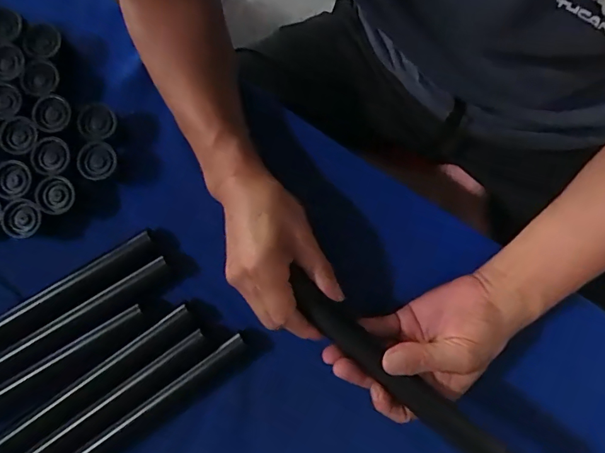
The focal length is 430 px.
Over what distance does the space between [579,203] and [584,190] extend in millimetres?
12

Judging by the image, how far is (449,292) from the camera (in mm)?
374

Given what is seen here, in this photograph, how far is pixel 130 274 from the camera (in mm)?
385

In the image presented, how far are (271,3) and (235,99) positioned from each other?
0.931 meters

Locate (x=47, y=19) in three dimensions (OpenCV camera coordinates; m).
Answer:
(-0.254, -0.206, 0.428)

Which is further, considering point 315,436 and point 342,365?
point 315,436

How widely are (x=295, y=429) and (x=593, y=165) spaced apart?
34.1 centimetres

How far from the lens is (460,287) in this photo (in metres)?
0.370

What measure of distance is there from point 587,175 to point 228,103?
307 mm

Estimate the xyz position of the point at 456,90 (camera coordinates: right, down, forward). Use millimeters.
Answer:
(149, -131, 414)

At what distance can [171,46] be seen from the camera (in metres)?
0.369

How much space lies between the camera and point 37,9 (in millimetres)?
431

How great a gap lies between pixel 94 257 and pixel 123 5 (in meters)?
0.221

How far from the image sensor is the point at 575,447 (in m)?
0.385

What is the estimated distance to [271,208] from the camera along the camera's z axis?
13.13 inches

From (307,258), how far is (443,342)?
12.2 centimetres

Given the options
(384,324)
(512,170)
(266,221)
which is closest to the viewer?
(266,221)

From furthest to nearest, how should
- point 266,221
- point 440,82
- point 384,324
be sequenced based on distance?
point 440,82
point 384,324
point 266,221

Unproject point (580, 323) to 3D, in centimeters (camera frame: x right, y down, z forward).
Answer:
(25.9, 9.0, 40.0)

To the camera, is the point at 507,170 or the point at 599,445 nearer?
the point at 599,445

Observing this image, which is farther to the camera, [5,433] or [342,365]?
[5,433]

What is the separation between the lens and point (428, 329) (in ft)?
1.207

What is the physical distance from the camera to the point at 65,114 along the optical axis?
0.396 m
